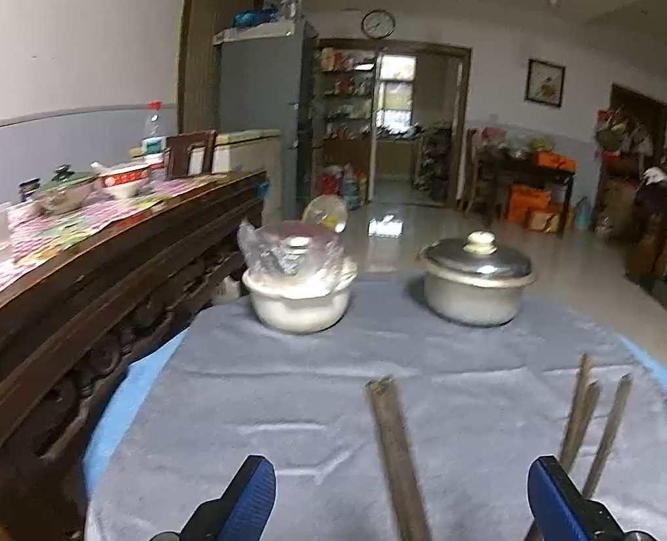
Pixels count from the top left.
the depth at the spot at (370, 110) in metres? Just the number. -> 4.65
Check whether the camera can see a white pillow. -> no
Locate a lidded metal pot with one point. -> (478, 282)
